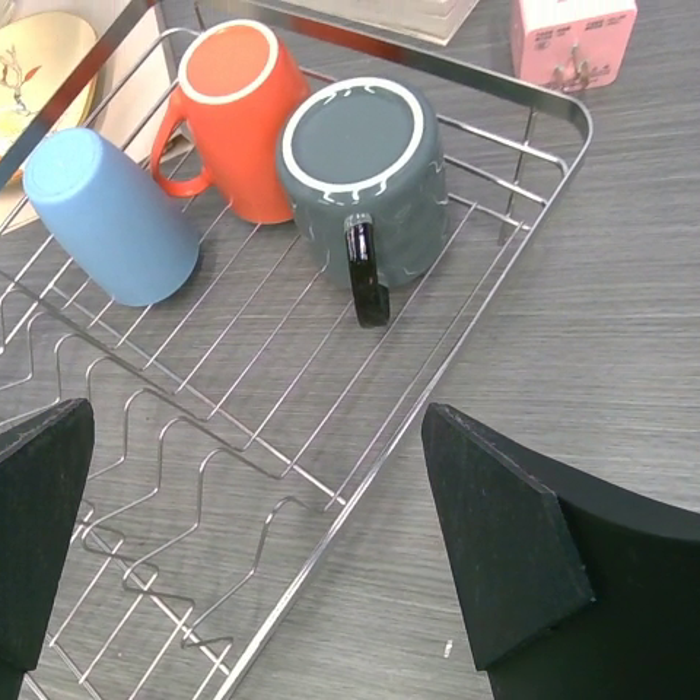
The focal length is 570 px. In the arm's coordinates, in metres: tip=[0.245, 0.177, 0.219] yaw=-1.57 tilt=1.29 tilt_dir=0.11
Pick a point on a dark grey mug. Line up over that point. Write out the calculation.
Dark grey mug: at (359, 149)
Spot straight below the gripper: (379, 510)
Gap right in the image ≈ 0.019 m (measured parallel to the ground, though from here the point appears left of the landing spot)
Gap up in the image ≈ 0.158 m
Image right, in the arm's axes = (cos(yaw), sin(yaw)) = (cos(-1.57), sin(-1.57)) = (0.001, -1.000)
Image up, in the arm's axes = (-sin(yaw), cos(yaw)) = (1.000, 0.001)
Move = gap right · image right + gap up · image up = 0.019 · (0.001, -1.000) + 0.158 · (1.000, 0.001) = (0.158, -0.019) m
Goal = tip + move = (0.245, 0.177) + (0.158, -0.019) = (0.403, 0.158) m
Distance to move = √(0.158² + (-0.019)²) = 0.159 m
Already lined up (within 0.02 m)? 0.159 ≥ 0.02, so no
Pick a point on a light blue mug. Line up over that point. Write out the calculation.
Light blue mug: at (99, 204)
Spot straight below the gripper: (379, 510)
Gap right in the image ≈ -0.122 m
Gap up in the image ≈ 0.151 m
Image right, in the arm's axes = (cos(yaw), sin(yaw)) = (cos(-1.57), sin(-1.57)) = (0.001, -1.000)
Image up, in the arm's axes = (-sin(yaw), cos(yaw)) = (1.000, 0.001)
Move = gap right · image right + gap up · image up = -0.122 · (0.001, -1.000) + 0.151 · (1.000, 0.001) = (0.151, 0.122) m
Goal = tip + move = (0.245, 0.177) + (0.151, 0.122) = (0.396, 0.299) m
Distance to move = √(0.151² + 0.122²) = 0.194 m
Already lined up (within 0.02 m)? 0.194 ≥ 0.02, so no
